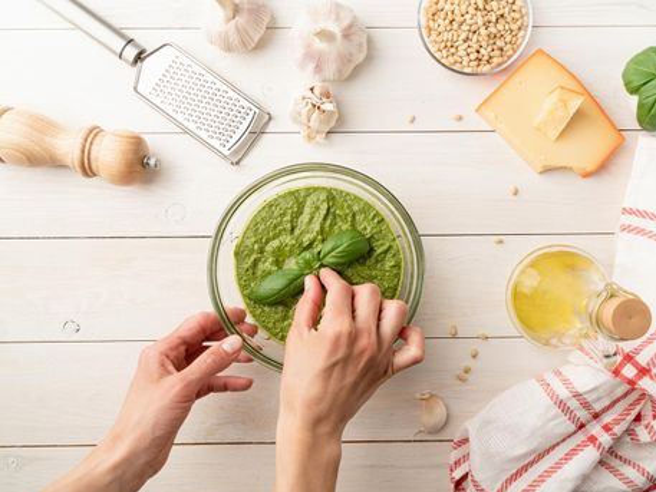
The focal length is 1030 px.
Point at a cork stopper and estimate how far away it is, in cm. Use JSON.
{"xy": [625, 317], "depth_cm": 78.0}
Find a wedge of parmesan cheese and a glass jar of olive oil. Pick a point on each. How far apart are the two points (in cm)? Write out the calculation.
Wedge of parmesan cheese: at (526, 112), depth ≈ 91.0 cm
Glass jar of olive oil: at (572, 300), depth ≈ 88.3 cm
Gap in the image plane ≈ 16.8 cm
Depth gap = 91.0 - 88.3 = 2.7 cm
Distance = sqrt(gap in the image plane^2 + depth gap^2) = sqrt(16.8^2 + 2.7^2) = 17.0 cm
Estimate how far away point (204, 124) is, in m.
0.90
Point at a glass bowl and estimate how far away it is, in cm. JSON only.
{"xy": [272, 190], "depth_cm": 87.3}
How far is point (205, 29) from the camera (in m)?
0.90
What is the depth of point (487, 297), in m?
0.92
